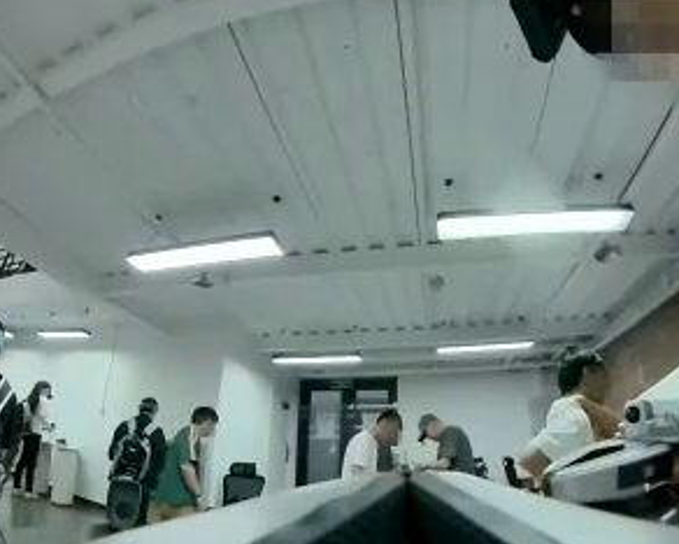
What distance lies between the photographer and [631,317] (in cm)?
302.4

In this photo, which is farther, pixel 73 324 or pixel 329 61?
pixel 73 324

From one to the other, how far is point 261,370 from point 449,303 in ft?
8.124

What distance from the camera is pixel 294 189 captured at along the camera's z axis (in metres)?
2.281

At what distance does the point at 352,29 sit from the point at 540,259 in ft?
6.891

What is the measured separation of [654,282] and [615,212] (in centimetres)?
212.5

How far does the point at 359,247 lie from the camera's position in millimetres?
2821

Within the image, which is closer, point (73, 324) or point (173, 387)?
point (173, 387)

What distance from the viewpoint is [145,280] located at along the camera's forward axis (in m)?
3.196

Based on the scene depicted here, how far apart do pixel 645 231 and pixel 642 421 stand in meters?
3.018

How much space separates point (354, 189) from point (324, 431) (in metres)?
3.195

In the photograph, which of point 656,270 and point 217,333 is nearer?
point 656,270

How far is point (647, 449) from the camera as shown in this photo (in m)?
0.204

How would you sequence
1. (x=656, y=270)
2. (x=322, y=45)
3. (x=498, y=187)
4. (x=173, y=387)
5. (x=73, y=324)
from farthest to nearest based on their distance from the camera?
1. (x=73, y=324)
2. (x=173, y=387)
3. (x=656, y=270)
4. (x=498, y=187)
5. (x=322, y=45)

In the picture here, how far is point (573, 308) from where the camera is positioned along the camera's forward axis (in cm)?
358.1

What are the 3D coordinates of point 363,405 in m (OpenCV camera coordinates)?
(0.280, 1.691, 4.237)

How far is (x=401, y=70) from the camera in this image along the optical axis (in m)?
1.500

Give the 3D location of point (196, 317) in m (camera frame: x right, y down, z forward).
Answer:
(-1.706, 0.515, 4.103)

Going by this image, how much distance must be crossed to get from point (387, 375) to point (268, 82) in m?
3.692

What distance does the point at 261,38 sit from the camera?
1.416m

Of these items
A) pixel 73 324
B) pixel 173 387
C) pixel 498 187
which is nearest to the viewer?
pixel 498 187

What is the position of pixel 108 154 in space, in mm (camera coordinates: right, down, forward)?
(-1448, -741, 2027)

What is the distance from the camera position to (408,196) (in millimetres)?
2250
